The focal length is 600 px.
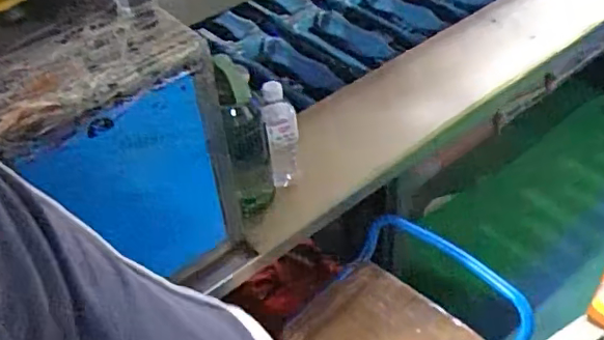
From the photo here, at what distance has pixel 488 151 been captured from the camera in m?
2.119

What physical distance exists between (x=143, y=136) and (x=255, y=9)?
45.39 inches

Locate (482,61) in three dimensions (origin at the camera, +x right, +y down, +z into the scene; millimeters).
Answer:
(398, -240, 1331)

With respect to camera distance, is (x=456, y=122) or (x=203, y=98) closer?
(x=203, y=98)

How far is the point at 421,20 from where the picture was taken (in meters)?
1.887

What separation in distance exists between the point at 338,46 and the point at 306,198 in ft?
2.062

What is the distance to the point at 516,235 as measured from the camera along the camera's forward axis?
2.014 metres

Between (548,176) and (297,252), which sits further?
(548,176)

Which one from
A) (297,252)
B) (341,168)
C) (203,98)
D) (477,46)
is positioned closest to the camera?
(203,98)

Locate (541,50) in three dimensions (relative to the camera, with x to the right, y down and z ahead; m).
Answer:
(0.554, -0.278, 1.395)

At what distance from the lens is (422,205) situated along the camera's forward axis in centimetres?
211.3

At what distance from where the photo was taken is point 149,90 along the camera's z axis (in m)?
0.761

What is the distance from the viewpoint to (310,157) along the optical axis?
1.209 metres

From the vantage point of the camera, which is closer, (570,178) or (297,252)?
(297,252)

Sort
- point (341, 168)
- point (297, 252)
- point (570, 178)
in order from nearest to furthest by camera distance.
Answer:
1. point (341, 168)
2. point (297, 252)
3. point (570, 178)

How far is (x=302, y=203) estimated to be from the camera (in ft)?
4.045

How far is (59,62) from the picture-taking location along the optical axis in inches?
30.33

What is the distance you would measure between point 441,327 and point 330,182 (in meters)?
0.350

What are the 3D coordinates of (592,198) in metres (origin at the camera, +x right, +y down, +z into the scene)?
(0.937, 0.092, 1.946)

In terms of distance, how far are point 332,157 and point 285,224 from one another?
17.6 cm

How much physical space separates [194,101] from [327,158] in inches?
17.30

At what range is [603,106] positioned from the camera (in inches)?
85.34

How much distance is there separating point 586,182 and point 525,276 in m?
0.364
